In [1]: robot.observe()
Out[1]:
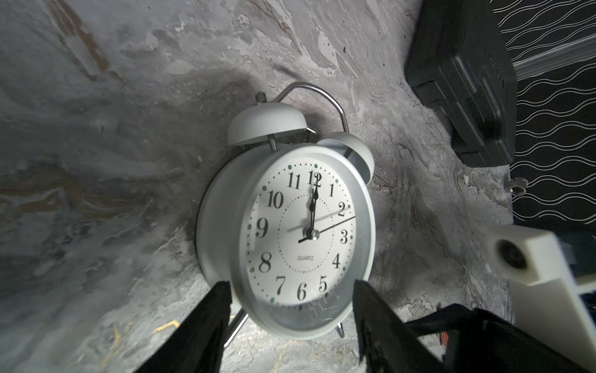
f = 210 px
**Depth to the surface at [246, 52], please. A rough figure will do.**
0.16 m

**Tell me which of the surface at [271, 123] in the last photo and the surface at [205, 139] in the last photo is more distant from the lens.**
The surface at [205, 139] in the last photo

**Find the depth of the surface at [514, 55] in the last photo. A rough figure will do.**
0.56 m

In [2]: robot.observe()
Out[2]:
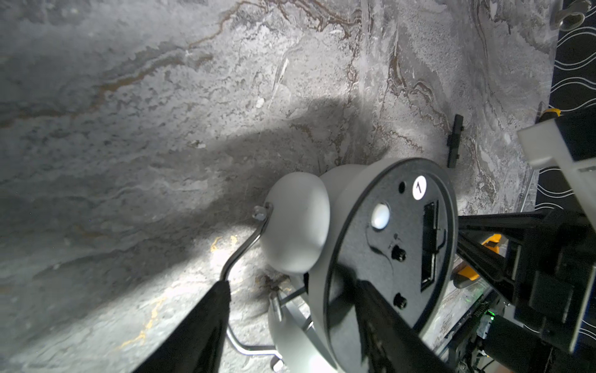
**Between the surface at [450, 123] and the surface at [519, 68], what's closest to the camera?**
The surface at [450, 123]

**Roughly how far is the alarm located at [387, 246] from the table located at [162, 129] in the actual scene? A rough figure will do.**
0.12 m

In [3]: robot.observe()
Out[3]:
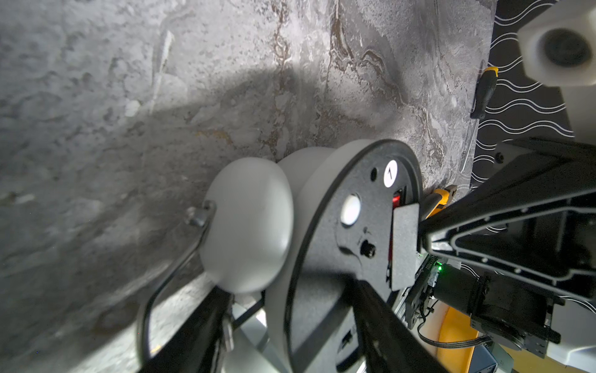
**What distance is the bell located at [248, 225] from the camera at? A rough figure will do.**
0.07 m

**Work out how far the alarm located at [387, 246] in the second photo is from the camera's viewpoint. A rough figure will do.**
0.11 m

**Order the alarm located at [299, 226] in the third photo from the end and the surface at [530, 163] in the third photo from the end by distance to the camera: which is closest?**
The alarm located at [299, 226] in the third photo from the end

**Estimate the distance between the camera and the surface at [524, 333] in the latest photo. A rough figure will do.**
0.29 m

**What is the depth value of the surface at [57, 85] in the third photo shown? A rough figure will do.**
0.06 m

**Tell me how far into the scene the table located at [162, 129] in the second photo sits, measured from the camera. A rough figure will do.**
0.10 m

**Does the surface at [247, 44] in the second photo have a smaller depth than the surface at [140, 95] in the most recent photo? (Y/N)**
N

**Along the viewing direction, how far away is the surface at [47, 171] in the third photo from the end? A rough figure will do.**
0.10 m

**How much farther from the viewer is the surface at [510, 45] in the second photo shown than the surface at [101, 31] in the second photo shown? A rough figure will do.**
0.20 m

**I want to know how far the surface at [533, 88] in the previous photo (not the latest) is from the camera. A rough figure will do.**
0.36 m

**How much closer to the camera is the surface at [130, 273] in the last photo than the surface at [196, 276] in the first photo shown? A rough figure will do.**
0.05 m

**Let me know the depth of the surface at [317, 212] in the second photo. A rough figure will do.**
0.09 m

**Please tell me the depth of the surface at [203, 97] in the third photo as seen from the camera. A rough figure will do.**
0.09 m

